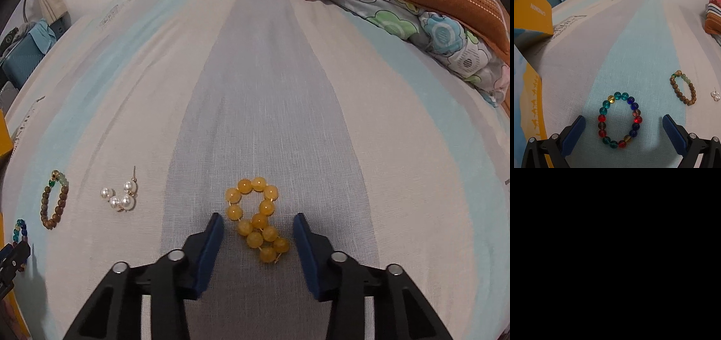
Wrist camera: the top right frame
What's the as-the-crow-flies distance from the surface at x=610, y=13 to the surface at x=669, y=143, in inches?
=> ~17.3 inches
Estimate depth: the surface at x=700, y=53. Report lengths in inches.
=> ~8.5 inches
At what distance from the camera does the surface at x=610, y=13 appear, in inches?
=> ~12.3 inches
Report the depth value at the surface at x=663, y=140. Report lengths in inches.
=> ~3.9 inches
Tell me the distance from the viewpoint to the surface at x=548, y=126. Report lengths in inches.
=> ~4.1 inches
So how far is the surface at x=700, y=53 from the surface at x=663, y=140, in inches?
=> ~12.0 inches
